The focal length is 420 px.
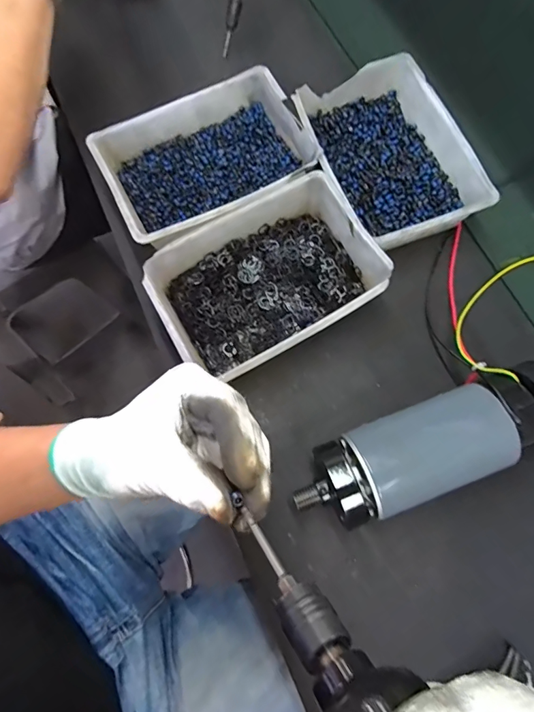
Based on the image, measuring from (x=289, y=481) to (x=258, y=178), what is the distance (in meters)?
0.318

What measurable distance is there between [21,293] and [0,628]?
637 mm

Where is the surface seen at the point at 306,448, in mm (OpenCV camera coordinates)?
(36, 85, 385)

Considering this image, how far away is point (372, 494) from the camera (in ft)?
1.067

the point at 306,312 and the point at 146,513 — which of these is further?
the point at 146,513

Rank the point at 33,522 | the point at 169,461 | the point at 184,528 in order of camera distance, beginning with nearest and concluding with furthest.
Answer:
the point at 169,461, the point at 33,522, the point at 184,528

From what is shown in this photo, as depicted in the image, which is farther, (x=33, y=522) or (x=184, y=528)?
(x=184, y=528)

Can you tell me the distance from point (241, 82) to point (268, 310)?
10.13 inches

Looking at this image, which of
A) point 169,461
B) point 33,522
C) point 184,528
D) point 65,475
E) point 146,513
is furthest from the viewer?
point 184,528

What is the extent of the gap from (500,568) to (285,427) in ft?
0.861

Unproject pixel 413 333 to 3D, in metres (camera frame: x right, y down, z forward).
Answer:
(0.144, -0.022, 0.413)

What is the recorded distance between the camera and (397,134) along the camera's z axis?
478 millimetres

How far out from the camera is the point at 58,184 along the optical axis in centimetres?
63.9

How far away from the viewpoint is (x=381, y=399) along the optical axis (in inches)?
15.59

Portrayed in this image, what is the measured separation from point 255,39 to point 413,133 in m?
0.242

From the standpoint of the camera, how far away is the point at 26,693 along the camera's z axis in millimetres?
291

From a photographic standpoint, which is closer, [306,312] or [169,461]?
[169,461]

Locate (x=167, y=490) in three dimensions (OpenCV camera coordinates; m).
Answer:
(-0.053, 0.071, 0.223)

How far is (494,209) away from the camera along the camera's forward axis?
0.478 meters

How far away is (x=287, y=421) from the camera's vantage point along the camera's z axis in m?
0.393

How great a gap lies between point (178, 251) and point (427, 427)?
270mm

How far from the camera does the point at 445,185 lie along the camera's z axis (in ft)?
1.461

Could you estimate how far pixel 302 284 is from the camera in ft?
1.355
